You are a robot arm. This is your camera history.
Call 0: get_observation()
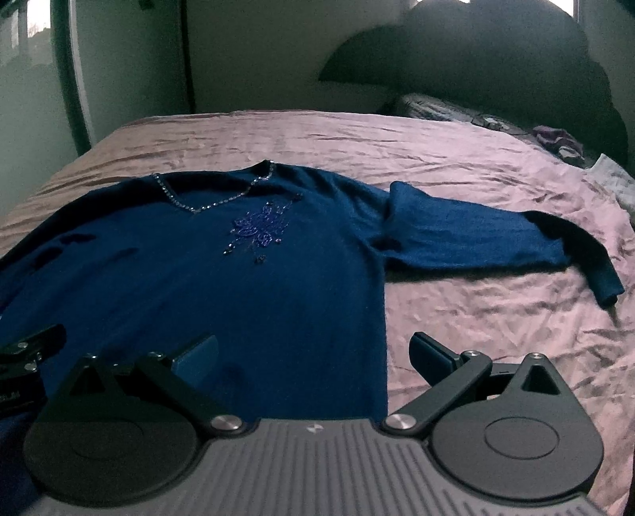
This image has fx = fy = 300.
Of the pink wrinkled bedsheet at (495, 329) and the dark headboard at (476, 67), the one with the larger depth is the dark headboard.
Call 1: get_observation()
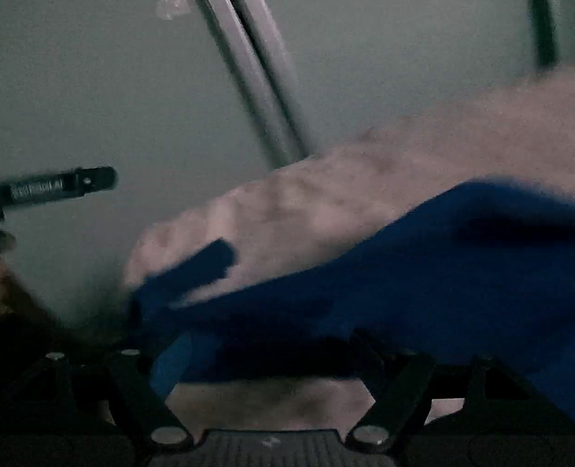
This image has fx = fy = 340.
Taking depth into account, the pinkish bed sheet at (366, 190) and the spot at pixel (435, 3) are 60.6 cm apart.
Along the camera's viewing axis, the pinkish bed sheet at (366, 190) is 27.1 cm out.
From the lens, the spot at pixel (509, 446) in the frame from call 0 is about 4.4 cm away.
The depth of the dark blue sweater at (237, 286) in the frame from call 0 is 24.0 cm.
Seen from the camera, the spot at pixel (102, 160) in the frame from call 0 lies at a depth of 48.4 cm.
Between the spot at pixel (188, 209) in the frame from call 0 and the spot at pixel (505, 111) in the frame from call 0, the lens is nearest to the spot at pixel (188, 209) in the frame from call 0.
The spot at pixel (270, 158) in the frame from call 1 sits 67.9 cm from the camera.
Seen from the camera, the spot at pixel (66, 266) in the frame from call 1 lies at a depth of 66.7 cm.
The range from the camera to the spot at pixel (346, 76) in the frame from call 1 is 63.7 cm.
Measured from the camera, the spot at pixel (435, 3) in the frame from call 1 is 57.0 cm away.
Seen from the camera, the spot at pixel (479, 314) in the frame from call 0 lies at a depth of 22.6 cm.
